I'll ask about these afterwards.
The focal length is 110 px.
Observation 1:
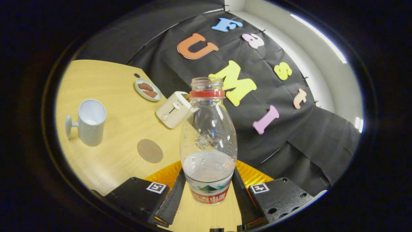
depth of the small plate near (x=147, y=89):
55.9 centimetres
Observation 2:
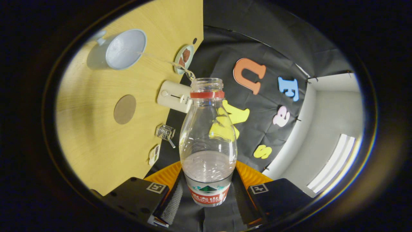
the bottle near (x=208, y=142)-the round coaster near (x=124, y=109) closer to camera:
The bottle
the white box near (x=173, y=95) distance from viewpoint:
42.0 centimetres
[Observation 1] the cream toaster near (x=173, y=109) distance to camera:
44.7 centimetres
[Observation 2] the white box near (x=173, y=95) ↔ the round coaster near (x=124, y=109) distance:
22.1 centimetres
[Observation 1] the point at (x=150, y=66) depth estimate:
69.8 centimetres
